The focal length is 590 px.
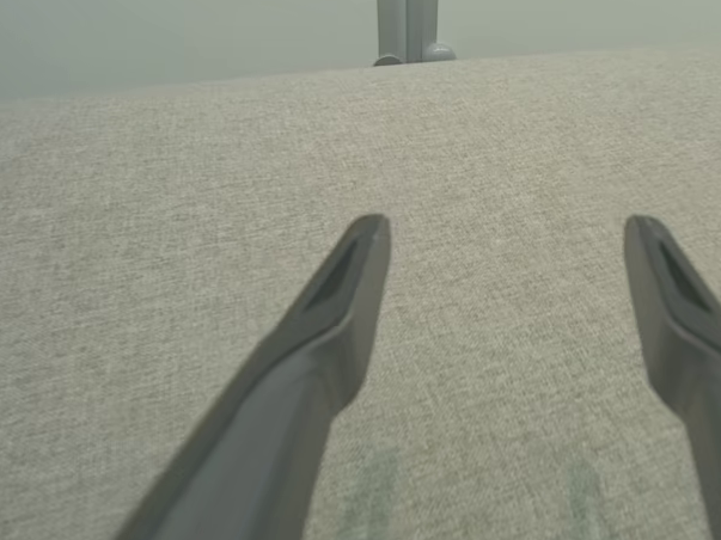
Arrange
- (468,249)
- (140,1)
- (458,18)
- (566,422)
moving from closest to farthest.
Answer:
1. (566,422)
2. (468,249)
3. (140,1)
4. (458,18)

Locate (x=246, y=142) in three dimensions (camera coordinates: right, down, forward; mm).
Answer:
(-46, -53, 250)

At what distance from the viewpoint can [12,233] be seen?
0.209m

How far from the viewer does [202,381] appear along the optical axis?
0.163 metres

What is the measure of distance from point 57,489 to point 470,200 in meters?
0.145

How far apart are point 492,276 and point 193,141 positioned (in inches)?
5.48

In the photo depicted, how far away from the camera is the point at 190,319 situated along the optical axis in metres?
0.179

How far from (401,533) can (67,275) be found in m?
0.125

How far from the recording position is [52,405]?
161 mm

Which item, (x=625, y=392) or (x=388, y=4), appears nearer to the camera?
(x=625, y=392)

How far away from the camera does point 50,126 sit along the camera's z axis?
268 millimetres

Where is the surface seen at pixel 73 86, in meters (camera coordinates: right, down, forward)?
(-0.250, -0.164, 0.556)

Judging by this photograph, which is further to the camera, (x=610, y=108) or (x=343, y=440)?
(x=610, y=108)

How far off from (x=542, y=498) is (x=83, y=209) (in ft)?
0.574

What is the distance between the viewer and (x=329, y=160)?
0.236m

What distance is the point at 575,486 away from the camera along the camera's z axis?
0.443 ft

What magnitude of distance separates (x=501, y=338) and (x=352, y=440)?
0.049 m

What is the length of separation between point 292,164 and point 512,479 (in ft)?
0.482

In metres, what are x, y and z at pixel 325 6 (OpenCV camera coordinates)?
(-0.035, -0.255, 0.557)

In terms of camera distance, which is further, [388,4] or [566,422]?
[388,4]

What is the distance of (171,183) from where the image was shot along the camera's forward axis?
22.8 centimetres

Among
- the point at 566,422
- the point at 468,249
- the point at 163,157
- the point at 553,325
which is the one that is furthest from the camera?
the point at 163,157

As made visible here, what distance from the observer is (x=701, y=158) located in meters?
0.229
